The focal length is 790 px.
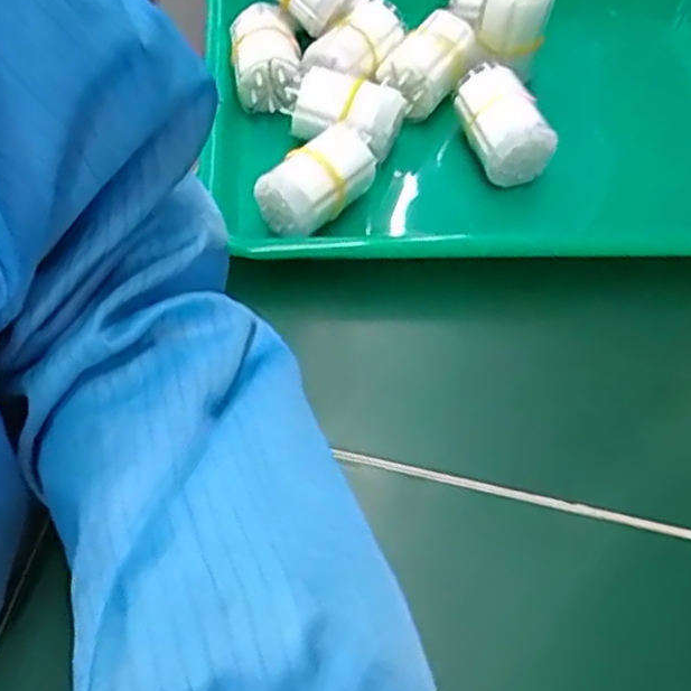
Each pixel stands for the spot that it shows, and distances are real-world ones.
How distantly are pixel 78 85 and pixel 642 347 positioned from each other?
305 millimetres

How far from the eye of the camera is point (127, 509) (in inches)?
8.28

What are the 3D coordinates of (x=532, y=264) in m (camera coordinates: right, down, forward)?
(0.096, -0.041, 0.434)

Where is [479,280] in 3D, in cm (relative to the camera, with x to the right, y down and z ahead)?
(6.8, -3.3, 42.8)

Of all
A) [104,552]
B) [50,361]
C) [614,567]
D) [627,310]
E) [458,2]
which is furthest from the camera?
[458,2]

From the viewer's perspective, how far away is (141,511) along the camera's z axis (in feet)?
0.686

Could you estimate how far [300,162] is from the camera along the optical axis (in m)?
0.405

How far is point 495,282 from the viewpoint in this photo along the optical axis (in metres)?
0.429

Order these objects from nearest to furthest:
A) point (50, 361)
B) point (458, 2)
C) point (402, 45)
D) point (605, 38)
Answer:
point (50, 361) → point (402, 45) → point (458, 2) → point (605, 38)

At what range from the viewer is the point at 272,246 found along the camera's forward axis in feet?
1.283

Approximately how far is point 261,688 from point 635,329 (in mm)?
311

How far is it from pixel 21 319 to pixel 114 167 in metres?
0.057

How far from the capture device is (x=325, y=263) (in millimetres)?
430

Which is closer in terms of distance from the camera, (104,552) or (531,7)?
(104,552)

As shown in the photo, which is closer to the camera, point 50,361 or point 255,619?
point 255,619

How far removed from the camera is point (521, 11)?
478 mm

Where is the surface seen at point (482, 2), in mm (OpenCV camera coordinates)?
(78, -202, 501)

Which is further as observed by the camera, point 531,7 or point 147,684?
point 531,7

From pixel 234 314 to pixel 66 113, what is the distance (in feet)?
0.315

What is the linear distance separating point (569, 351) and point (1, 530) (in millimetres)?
284

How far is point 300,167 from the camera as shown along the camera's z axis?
40.4 cm

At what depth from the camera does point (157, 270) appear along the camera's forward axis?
0.869 feet

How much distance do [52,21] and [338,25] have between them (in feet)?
1.019
